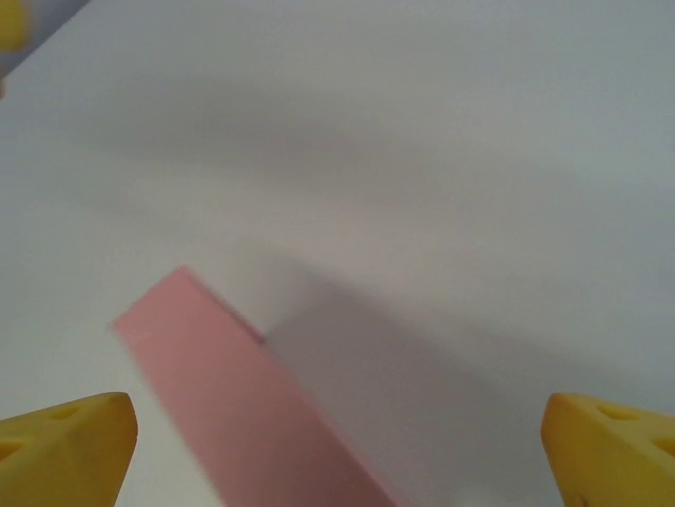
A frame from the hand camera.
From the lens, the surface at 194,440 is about 14.1 cm away.
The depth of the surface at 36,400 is 28.3 cm.
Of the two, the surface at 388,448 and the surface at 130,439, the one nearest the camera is the surface at 130,439.
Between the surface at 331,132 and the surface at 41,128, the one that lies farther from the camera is the surface at 41,128.
